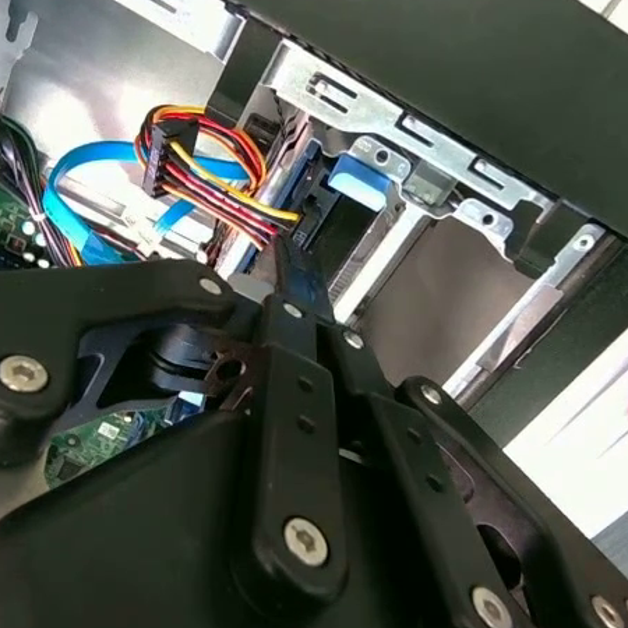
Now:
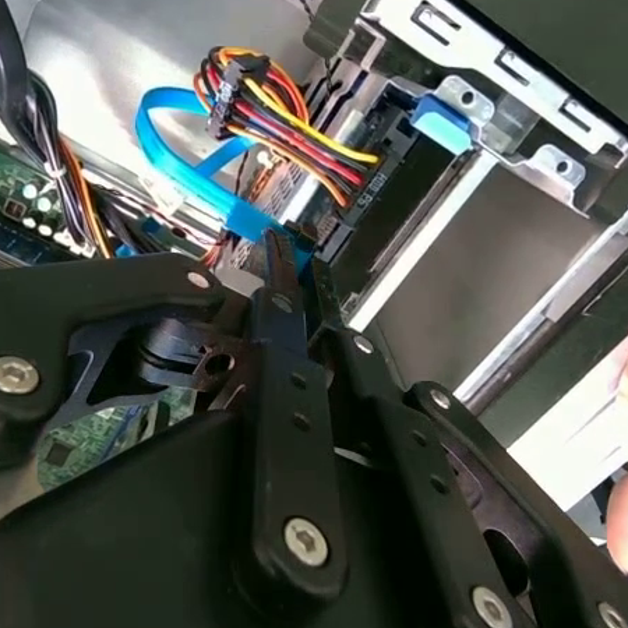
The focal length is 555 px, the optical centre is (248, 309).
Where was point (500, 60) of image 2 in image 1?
[401, 124]
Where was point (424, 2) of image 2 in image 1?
[318, 73]
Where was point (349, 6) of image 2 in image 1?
[246, 81]
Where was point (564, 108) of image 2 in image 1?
[473, 167]
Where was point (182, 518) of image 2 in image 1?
on the gripper
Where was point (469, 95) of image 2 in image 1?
[383, 154]
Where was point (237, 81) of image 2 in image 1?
[162, 146]
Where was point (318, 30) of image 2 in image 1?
[216, 106]
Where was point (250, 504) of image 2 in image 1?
on the gripper
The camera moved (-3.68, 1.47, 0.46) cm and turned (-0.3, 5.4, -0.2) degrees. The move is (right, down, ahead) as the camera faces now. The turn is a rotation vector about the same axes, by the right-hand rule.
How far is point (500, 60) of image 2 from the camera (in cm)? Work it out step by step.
Match in image 1: (401, 124)
Lens distortion: small
Without the rotation = (401, 124) rotated by (0.3, -5.4, 0.2) degrees = (347, 125)
Disparity in x = 347 - 500 = -153 px
Pixels from centre = 347 - 248 = 99 px
Depth = (focal length * move right - pixels from centre * move ahead) / disparity = (555 * (-3.68) - 99 * 0.46) / (-153) = (-2042.4 - 45.54) / (-153) = -2087.94 / (-153) = 13.6 cm
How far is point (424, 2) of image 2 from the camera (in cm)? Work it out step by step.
Match in image 1: (318, 73)
Lens distortion: small
Without the rotation = (318, 73) rotated by (0.3, -5.4, 0.2) degrees = (266, 71)
Disparity in x = 266 - 424 = -158 px
Pixels from centre = 266 - 248 = 18 px
Depth = (focal length * move right - pixels from centre * move ahead) / disparity = (555 * (-3.68) - 18 * 0.46) / (-158) = (-2042.4 - 8.28) / (-158) = -2050.68 / (-158) = 13.0 cm
